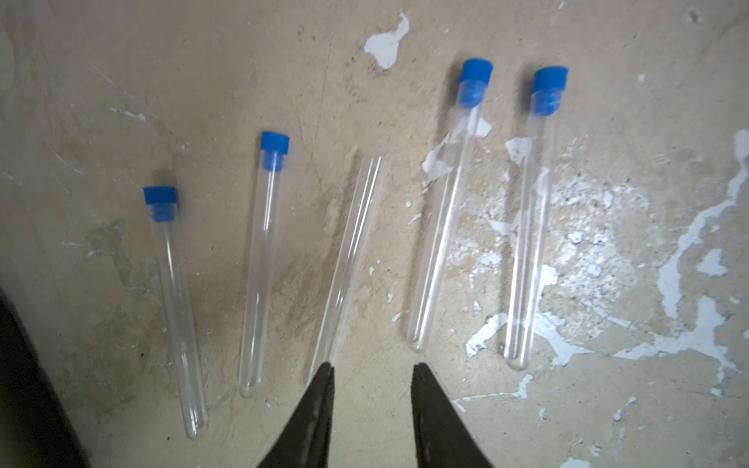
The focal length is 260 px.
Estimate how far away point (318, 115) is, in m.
0.164
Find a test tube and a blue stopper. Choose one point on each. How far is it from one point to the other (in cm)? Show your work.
Test tube: at (458, 147), depth ≈ 15.9 cm
Blue stopper: at (160, 194), depth ≈ 16.3 cm
Gap in the image plane ≈ 18.6 cm
Depth gap = 16.3 - 15.9 = 0.4 cm
Total distance = √(gap in the image plane² + depth gap²) = √(18.6² + 0.4²) = 18.6 cm
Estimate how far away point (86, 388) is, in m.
0.192
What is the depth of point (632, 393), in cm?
16.2
